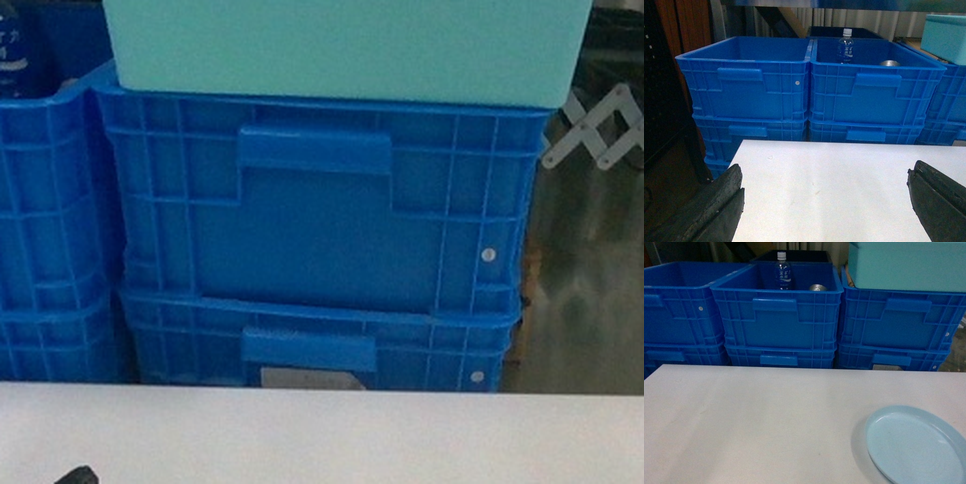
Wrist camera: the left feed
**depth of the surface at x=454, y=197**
53.4 cm.

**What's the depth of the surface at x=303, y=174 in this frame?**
53.6 cm.

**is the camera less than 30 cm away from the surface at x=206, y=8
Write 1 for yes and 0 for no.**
0

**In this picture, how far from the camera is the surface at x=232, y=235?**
55.9 cm.

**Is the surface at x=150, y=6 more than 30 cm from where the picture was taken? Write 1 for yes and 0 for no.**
1

